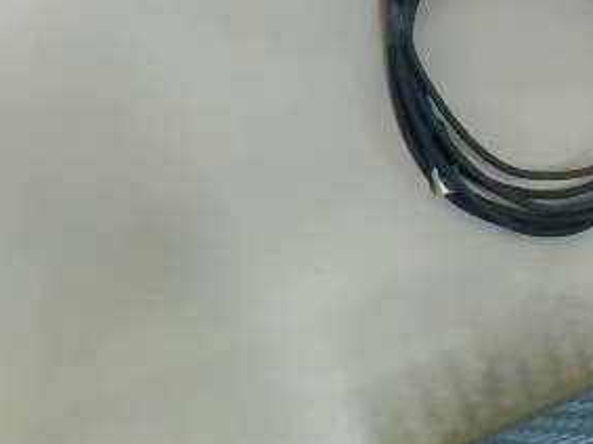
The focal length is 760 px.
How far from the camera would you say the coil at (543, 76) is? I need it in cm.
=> Roughly 37.7 cm.
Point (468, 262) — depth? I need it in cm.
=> Roughly 35.3 cm.
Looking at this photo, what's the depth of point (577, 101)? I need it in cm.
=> Roughly 37.8 cm.
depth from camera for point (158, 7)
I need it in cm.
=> Roughly 35.1 cm.
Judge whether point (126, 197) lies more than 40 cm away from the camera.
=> No.
